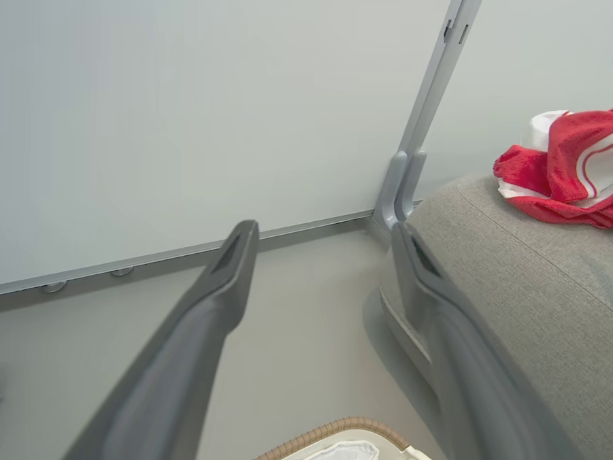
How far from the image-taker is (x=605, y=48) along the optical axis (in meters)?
0.86

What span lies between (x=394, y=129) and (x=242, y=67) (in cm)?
35.3

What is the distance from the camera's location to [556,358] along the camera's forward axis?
32.1 cm

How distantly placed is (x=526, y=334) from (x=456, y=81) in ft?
1.79

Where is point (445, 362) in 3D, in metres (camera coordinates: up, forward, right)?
(-0.028, 0.071, 0.030)

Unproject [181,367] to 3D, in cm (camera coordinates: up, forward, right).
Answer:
(-2.6, 6.5, -2.4)

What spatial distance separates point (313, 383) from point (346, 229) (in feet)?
1.34

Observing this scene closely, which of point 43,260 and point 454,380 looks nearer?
point 454,380

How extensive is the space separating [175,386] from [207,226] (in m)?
0.56

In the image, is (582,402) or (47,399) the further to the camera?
(47,399)

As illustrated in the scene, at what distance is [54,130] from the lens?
0.39 metres

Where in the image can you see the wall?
(151, 116)

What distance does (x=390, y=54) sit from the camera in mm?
555

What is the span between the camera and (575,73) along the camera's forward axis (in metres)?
0.87

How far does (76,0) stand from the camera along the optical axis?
0.32 meters

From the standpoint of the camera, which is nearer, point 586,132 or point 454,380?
point 454,380

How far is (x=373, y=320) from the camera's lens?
0.64 metres

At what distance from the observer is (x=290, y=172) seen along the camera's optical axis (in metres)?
0.62
